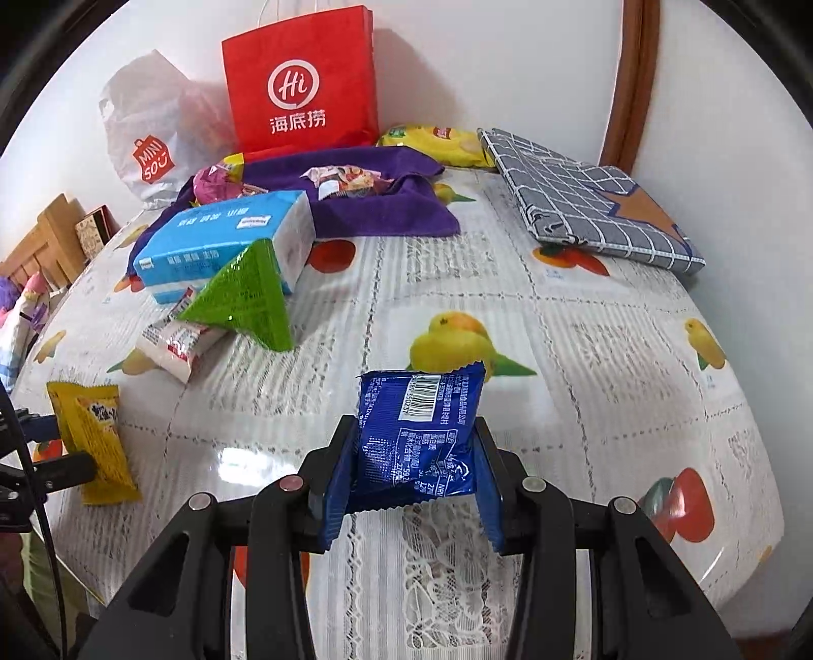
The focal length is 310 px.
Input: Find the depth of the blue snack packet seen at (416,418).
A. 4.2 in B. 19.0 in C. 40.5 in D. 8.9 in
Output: A
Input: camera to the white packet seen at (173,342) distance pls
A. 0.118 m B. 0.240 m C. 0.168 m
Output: C
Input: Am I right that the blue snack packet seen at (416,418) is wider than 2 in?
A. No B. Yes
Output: A
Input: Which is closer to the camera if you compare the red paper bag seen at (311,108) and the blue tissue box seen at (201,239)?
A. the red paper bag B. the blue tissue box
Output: B
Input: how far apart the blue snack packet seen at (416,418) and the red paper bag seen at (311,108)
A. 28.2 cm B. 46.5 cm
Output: B
